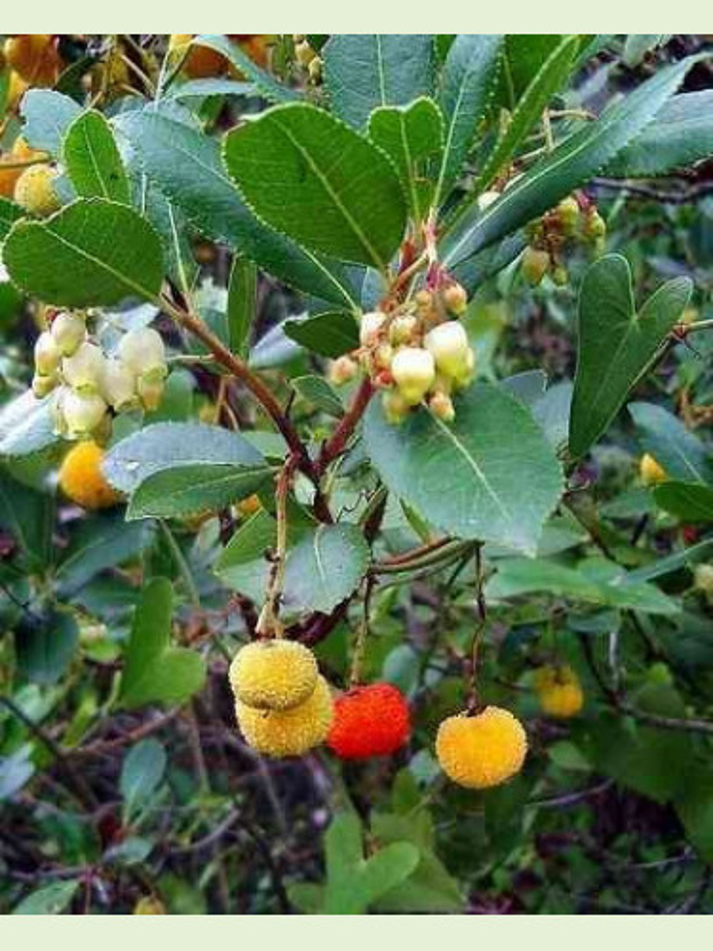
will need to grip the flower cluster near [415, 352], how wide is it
Around 2.3 centimeters
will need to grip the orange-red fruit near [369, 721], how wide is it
Around 1.7 centimeters
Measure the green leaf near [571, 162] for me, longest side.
Around 6.0 centimeters
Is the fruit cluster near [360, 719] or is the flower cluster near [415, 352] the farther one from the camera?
The fruit cluster
